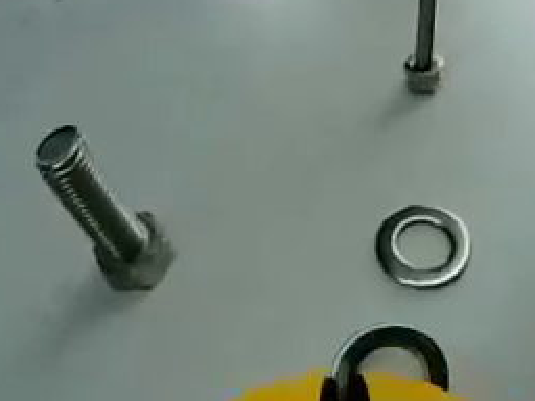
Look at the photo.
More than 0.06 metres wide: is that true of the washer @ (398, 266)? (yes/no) no
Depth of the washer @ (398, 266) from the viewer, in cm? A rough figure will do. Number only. 16
